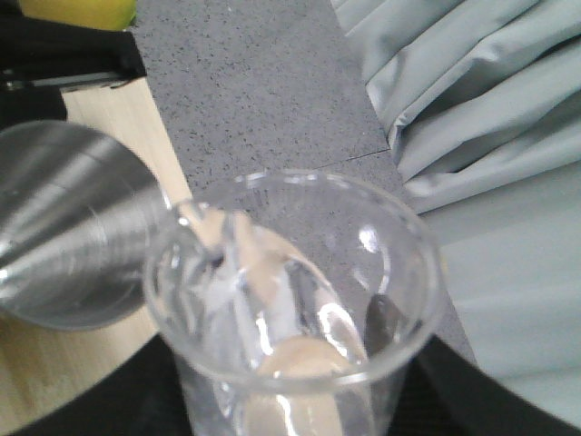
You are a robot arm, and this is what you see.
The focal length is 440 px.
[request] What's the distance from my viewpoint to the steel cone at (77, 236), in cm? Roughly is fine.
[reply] The camera is 11 cm from the steel cone at (77, 236).
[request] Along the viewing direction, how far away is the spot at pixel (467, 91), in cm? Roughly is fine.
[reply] 47 cm or so.
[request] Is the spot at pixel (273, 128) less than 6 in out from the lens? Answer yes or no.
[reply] no
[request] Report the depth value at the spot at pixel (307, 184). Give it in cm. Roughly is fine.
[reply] Depth: 9 cm.
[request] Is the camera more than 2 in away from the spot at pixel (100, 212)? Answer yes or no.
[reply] yes
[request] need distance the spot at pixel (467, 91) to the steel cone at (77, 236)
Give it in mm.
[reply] Looks like 446 mm.
